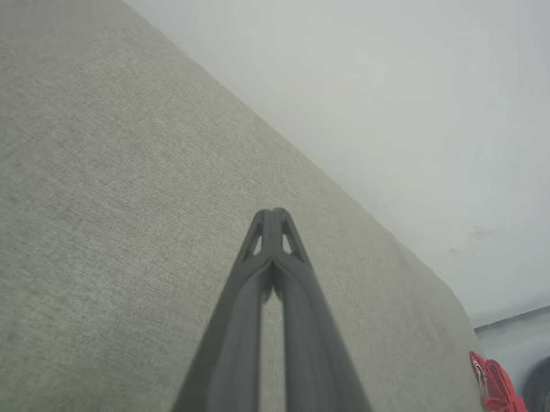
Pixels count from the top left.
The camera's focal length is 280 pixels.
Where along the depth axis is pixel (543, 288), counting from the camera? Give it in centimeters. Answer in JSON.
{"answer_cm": 91.4}

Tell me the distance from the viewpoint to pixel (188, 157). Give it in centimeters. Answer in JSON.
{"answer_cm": 26.4}

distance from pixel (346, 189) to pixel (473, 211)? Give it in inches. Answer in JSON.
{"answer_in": 14.2}

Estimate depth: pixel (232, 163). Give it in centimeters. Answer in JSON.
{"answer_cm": 30.5}

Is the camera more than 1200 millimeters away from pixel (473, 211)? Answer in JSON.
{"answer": false}

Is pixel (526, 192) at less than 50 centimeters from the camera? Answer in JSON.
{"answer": false}

